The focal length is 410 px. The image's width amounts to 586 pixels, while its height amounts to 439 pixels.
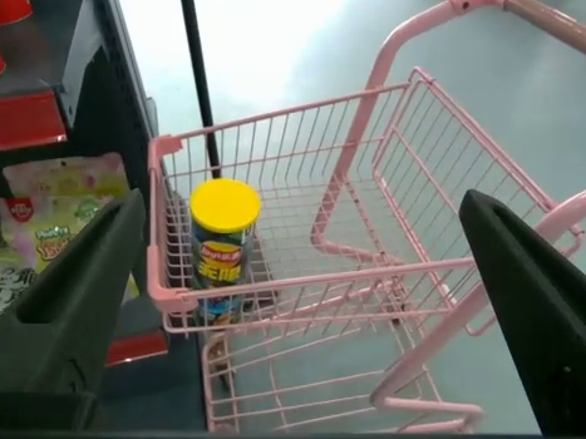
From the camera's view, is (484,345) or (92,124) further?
(484,345)

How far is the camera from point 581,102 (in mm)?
2262

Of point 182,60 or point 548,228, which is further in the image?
point 182,60

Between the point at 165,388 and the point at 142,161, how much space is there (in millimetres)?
582

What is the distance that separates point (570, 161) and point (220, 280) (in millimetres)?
2044

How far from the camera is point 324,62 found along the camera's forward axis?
2.463 metres

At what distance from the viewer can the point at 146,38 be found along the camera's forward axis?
2499 millimetres

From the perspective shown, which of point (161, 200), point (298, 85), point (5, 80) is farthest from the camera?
point (298, 85)

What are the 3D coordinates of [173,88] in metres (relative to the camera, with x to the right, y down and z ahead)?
(-0.644, -0.709, 2.181)

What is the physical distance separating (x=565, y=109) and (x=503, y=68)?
459 mm

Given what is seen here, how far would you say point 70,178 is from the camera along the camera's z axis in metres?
0.618

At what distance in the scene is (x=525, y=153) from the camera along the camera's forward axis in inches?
77.22

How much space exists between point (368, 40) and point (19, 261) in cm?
249.7

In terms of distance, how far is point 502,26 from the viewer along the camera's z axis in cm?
287.0

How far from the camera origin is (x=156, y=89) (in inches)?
85.63

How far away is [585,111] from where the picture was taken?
87.02 inches

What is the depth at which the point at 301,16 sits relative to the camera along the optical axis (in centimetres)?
278.8

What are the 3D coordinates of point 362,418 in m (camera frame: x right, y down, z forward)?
(0.165, 0.479, 0.998)

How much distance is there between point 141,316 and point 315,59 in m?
2.161

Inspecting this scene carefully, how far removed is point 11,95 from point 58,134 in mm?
45

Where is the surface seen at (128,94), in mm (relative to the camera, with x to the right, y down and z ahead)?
(-260, -198, 634)

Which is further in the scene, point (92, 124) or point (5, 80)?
point (92, 124)

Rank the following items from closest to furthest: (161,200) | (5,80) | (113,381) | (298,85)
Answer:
(5,80)
(161,200)
(113,381)
(298,85)
